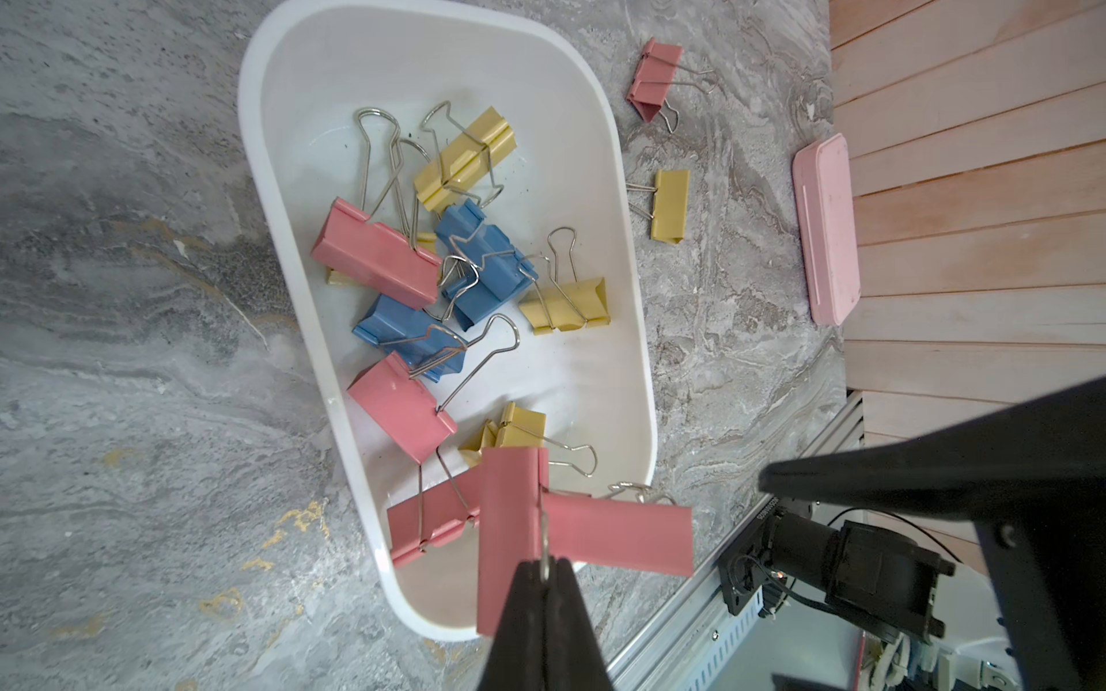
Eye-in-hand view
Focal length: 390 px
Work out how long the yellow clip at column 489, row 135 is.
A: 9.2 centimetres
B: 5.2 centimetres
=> B
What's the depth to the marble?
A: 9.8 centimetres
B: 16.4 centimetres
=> B
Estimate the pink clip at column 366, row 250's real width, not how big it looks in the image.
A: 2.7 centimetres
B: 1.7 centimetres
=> A
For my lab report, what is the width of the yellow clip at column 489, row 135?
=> 2.2 centimetres
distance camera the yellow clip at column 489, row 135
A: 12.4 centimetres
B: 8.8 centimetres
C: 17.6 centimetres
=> C
